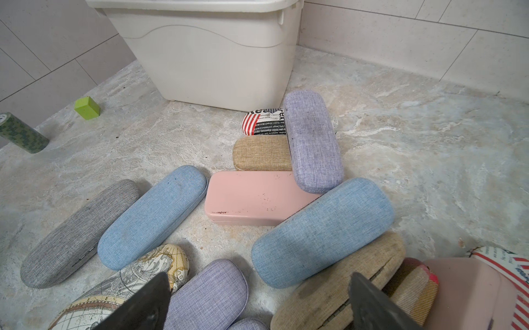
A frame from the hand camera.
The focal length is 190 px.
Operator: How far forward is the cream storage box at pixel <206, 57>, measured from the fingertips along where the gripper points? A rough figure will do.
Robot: Still 11 inches.
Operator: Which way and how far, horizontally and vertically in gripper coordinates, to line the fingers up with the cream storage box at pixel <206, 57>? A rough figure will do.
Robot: It's 3 inches left and 4 inches up.
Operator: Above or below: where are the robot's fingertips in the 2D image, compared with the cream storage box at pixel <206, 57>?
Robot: The robot's fingertips appear below the cream storage box at pixel <206, 57> in the 2D image.
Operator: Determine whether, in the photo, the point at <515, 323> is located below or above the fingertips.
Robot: In the photo, the point at <515, 323> is below the fingertips.
